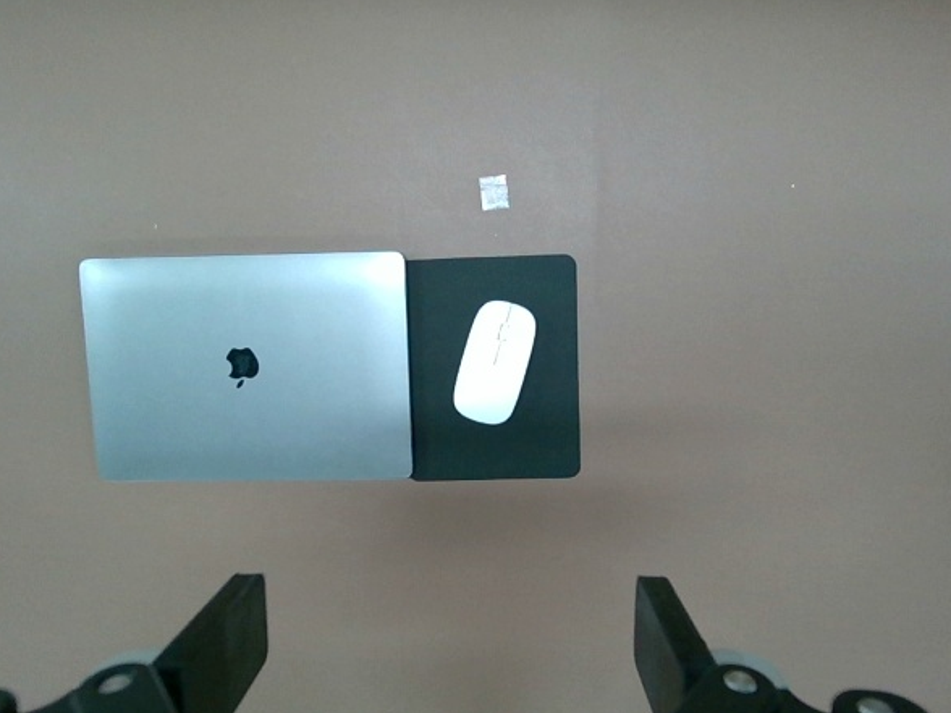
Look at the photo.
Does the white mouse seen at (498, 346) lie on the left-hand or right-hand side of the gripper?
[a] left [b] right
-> b
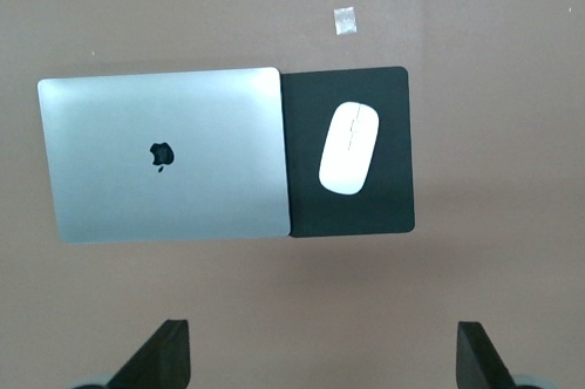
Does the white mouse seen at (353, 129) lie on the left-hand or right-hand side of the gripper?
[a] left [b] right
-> b
